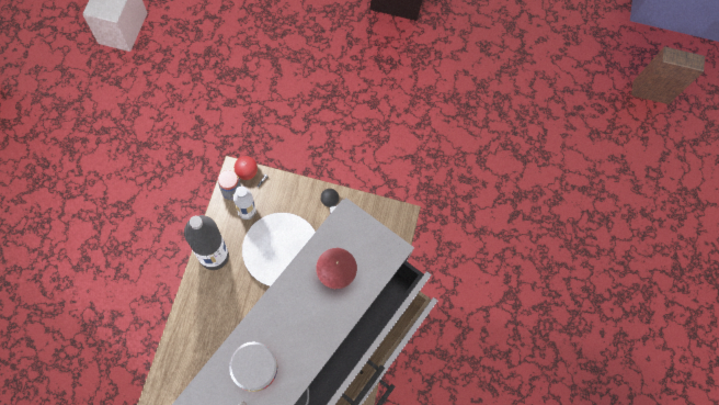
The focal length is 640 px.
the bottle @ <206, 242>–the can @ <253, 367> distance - 2 feet.
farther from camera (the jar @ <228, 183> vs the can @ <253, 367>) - The jar.
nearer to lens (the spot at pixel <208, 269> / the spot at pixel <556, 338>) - The spot at pixel <208, 269>.
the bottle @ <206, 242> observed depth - 5 feet.
